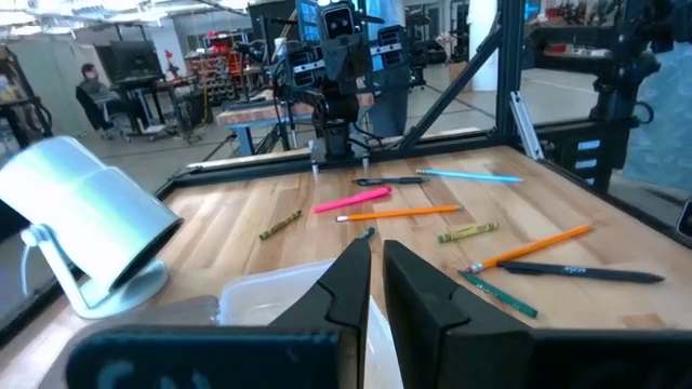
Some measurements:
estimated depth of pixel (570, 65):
78 centimeters
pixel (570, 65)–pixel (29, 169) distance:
96 centimeters
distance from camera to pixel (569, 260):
37 centimeters
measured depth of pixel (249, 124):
179 centimeters
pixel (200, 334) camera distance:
3 centimeters
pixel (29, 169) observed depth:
34 centimeters
